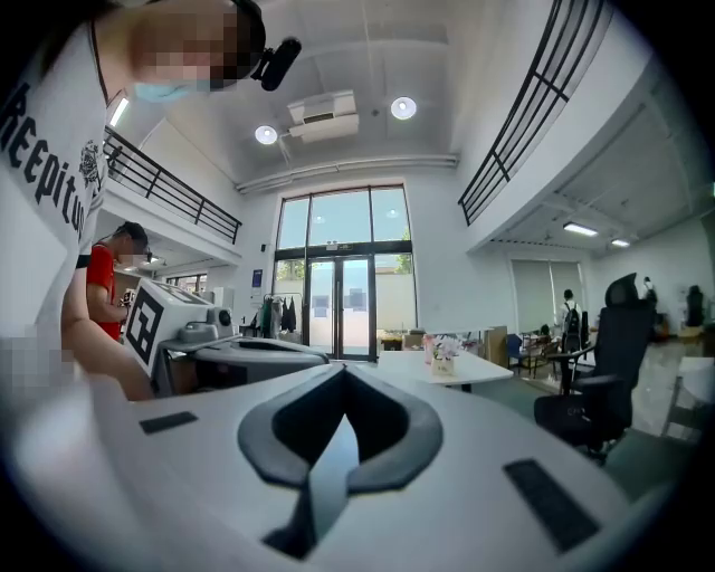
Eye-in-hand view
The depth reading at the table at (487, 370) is 0.67 m.
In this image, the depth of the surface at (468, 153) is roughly 2.68 m.
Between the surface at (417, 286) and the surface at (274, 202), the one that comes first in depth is the surface at (417, 286).
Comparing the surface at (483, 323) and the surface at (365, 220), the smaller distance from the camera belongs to the surface at (483, 323).
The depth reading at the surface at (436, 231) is 3.47 m.
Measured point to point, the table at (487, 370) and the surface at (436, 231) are 3.49 m apart.
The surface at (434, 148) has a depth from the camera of 3.49 m.
